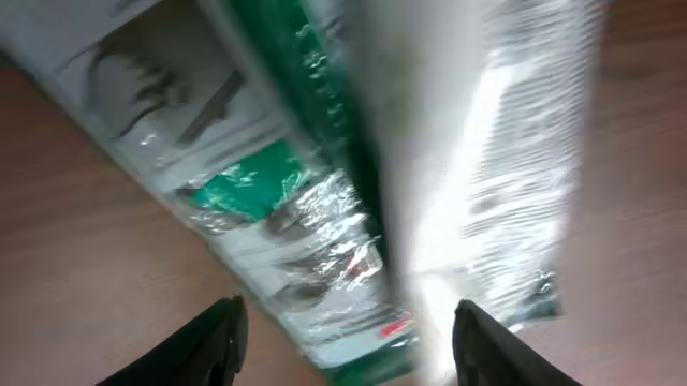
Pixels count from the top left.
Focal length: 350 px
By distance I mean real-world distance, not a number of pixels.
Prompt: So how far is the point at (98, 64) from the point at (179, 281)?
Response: They're about 0.103 meters apart.

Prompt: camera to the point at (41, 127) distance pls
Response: Its depth is about 0.128 meters.

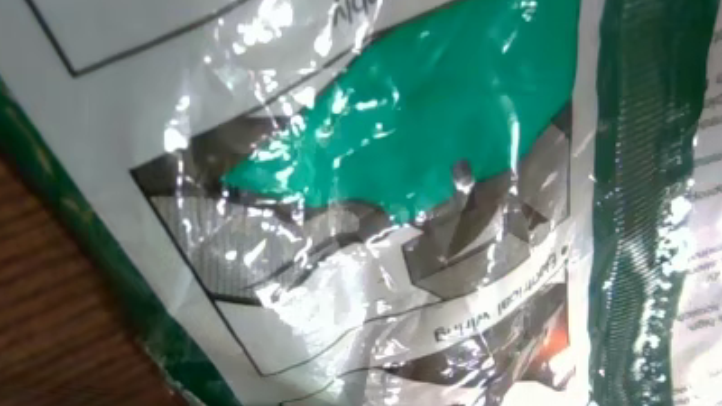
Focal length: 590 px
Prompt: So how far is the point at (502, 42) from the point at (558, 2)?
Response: They're about 0.009 meters apart.

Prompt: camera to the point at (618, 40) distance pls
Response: Its depth is about 0.079 meters.

